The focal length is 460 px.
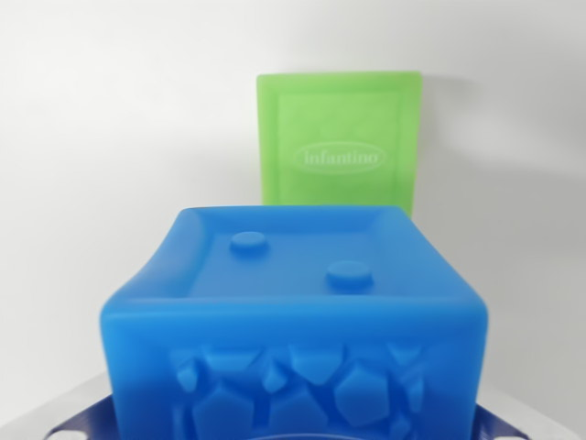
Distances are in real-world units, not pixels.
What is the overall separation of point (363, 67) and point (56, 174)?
0.477 feet

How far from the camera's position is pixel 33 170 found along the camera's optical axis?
0.694 ft

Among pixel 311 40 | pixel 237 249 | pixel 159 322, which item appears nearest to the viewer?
pixel 159 322

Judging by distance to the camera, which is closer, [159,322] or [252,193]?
[159,322]

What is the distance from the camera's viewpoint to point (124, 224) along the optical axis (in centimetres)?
21.8

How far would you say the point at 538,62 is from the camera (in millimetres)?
196

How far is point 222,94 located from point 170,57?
2.6cm

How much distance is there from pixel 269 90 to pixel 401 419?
10.9cm

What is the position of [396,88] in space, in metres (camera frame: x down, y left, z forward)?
(-0.043, -0.031, 0.151)

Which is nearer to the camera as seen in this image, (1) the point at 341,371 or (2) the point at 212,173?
(1) the point at 341,371

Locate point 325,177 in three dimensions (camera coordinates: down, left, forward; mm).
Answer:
(-15, -9, 159)

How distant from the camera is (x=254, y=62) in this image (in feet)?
0.648

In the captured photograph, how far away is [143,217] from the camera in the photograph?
0.217m

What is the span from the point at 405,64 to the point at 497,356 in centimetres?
15.0

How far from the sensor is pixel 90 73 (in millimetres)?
200

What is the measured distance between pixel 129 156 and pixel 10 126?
2.08 inches

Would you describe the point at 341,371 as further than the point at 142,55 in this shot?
No

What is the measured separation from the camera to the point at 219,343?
0.069 metres

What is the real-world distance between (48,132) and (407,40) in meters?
0.161

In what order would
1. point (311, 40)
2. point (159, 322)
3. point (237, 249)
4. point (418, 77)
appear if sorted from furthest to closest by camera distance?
point (311, 40) > point (418, 77) > point (237, 249) > point (159, 322)

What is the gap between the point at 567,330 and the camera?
0.231 metres

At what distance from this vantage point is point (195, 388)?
72 mm

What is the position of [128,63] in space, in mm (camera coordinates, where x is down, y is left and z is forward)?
(-67, 73, 198)
